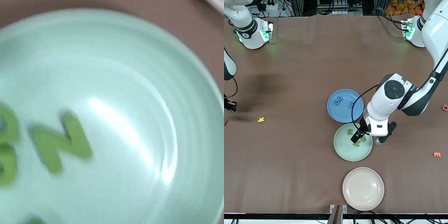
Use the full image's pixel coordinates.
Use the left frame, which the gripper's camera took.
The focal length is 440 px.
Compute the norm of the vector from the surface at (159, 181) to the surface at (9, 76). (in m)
0.123 m
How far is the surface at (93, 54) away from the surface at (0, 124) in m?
0.069 m
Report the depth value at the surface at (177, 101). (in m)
0.286 m
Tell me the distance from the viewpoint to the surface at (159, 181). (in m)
0.302 m
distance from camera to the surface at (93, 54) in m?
0.266 m
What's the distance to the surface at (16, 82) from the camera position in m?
0.261 m
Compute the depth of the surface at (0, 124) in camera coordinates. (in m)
0.265 m
